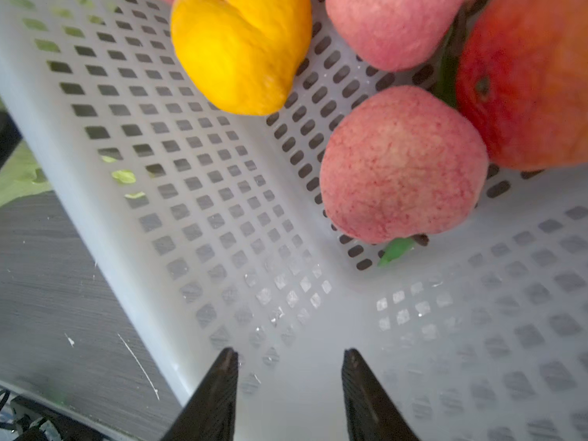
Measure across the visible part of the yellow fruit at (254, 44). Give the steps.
Real size ≈ 6.2 cm
Endpoints: (173, 44), (308, 44)
Apparent size = 308 − 173 = 135 px
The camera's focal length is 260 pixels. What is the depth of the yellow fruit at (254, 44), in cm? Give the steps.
Distance = focal length × real size / apparent size = 260 × 6.2 / 135 = 11.9 cm
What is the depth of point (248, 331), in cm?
11.9
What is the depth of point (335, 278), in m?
0.172
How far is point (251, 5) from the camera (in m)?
0.110
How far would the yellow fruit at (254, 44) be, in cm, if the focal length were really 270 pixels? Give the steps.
Distance = focal length × real size / apparent size = 270 × 6.2 / 135 = 12.4 cm
